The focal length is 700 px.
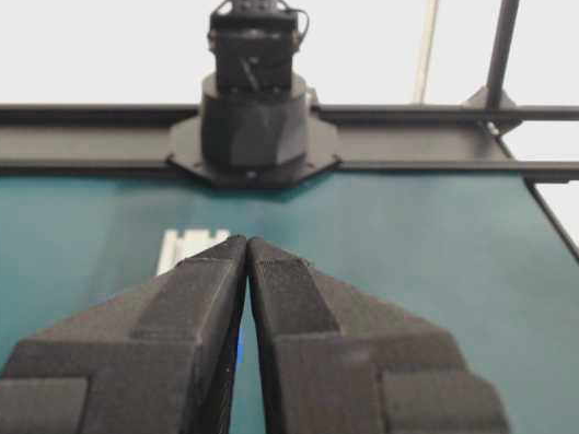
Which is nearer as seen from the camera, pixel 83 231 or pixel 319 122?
pixel 83 231

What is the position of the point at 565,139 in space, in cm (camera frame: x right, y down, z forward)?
(40.4, -11.4, 103.0)

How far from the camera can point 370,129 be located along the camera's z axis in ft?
3.09

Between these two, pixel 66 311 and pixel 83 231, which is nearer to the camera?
pixel 66 311

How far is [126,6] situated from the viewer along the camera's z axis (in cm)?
130.3

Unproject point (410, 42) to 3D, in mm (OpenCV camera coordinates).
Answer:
(245, -354, 1414)

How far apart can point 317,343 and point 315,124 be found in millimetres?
835

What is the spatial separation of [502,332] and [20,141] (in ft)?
2.08

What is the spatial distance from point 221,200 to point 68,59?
0.74 meters

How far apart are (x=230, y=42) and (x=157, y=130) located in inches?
9.34

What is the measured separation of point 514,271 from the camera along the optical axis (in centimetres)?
67.0

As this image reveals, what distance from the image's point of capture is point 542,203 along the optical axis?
0.78 metres

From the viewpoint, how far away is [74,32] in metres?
1.32

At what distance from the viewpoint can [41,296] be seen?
2.023 feet

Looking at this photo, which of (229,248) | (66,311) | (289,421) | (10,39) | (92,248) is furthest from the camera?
(10,39)

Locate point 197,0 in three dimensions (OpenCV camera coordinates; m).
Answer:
(-0.173, -0.409, 1.309)

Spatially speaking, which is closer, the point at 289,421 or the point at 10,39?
the point at 289,421

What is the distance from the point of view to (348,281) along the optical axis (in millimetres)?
648

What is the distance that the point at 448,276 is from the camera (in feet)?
2.17

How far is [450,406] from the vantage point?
0.08 m

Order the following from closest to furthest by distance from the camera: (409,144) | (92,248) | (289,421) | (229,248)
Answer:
(289,421) < (229,248) < (92,248) < (409,144)

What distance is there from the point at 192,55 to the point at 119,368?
1.33m

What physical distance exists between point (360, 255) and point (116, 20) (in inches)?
33.53
